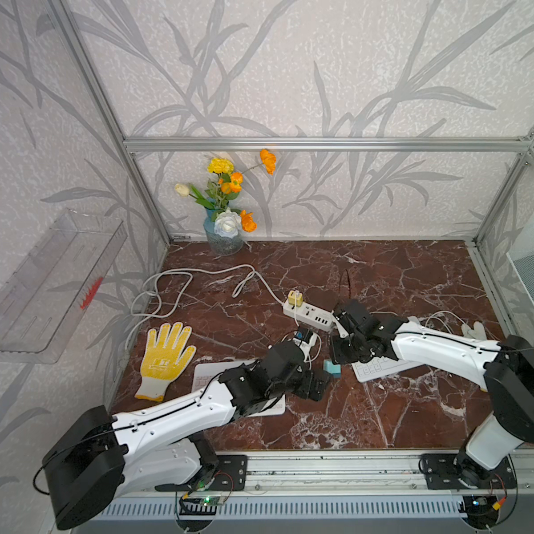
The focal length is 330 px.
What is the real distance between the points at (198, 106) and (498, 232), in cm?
106.3
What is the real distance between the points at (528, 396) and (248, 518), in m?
0.61
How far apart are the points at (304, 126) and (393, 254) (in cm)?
54.0
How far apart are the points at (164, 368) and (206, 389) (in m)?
0.43
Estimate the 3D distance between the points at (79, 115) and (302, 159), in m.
0.59
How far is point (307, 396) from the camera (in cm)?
70.3
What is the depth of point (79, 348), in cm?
81.4
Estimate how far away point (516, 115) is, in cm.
92.1
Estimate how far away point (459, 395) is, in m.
0.87
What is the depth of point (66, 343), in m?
0.61
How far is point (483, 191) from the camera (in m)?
1.13
